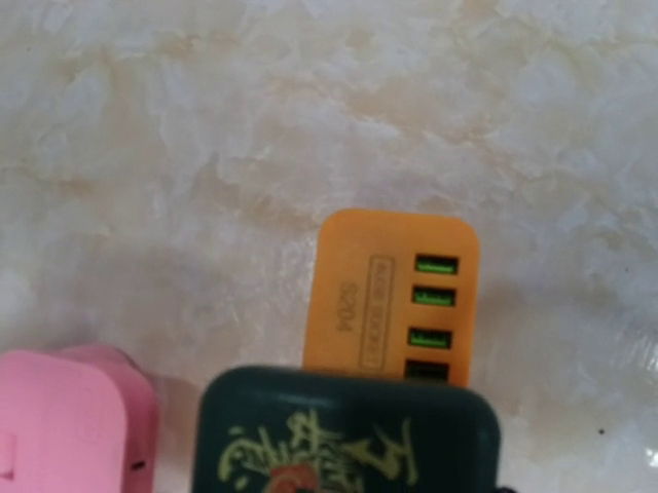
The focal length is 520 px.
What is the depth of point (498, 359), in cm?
17.4
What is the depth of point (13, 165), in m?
0.211
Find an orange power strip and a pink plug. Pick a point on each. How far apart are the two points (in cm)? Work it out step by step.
Orange power strip: pixel (392, 313), depth ≈ 15.1 cm
Pink plug: pixel (78, 406), depth ≈ 13.1 cm
Gap across the image ≈ 9.0 cm
Depth gap = 15.1 − 13.1 = 2.0 cm
Distance = √(gap across the image² + depth gap²) = √(9.0² + 2.0²) = 9.2 cm
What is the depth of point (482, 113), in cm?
19.1
